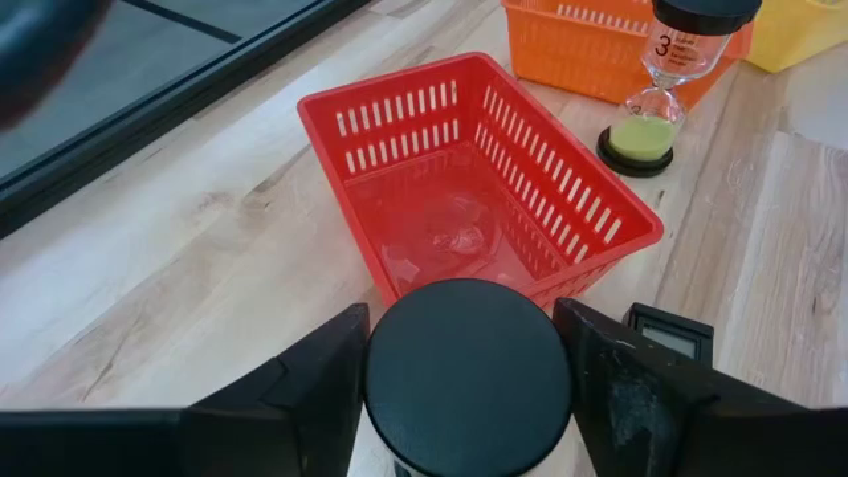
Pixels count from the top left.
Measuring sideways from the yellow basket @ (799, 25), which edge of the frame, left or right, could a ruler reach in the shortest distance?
Right

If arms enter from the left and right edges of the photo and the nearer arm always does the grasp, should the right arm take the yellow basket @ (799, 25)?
Yes

